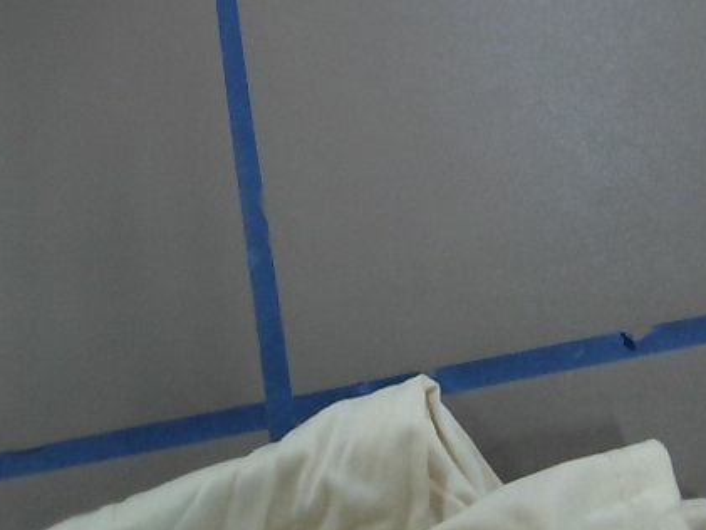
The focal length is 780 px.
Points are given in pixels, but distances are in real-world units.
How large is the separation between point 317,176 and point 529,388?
0.118 m

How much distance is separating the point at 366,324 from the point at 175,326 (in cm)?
7.5

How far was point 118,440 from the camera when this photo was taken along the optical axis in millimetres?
293

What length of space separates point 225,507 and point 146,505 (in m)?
0.025

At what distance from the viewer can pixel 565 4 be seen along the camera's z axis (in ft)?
1.081

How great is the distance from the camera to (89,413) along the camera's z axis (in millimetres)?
298

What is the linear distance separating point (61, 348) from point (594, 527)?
0.205 m

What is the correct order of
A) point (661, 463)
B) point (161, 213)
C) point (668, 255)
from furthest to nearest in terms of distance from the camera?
point (161, 213) > point (668, 255) > point (661, 463)

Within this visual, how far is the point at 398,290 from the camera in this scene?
11.70 inches

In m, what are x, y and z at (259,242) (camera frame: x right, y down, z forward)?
(-0.038, -0.009, 0.312)

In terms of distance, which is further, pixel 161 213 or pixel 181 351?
pixel 161 213

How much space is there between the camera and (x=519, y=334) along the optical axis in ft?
0.933

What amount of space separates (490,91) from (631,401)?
5.34 inches

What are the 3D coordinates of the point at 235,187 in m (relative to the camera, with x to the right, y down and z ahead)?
(-0.049, -0.032, 0.322)

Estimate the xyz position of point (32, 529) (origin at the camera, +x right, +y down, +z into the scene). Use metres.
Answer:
(-0.114, 0.094, 0.287)

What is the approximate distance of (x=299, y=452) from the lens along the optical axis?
0.260 metres

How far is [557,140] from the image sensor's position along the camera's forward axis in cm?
30.8

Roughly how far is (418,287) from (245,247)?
0.071 metres

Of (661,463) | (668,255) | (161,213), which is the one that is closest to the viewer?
(661,463)

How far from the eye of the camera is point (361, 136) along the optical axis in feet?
1.055

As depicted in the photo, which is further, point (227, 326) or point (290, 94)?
point (290, 94)

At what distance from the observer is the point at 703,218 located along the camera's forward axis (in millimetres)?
289

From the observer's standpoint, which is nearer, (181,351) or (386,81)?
(181,351)
